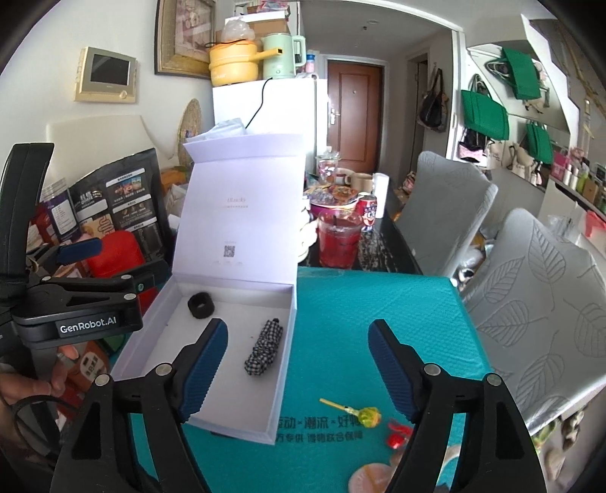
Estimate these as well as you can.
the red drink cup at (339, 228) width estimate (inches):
3.0
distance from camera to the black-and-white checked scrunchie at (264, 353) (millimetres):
287
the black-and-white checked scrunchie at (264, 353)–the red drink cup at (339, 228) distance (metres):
0.245
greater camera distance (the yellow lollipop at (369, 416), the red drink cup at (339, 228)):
red drink cup
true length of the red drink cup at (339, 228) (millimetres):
115
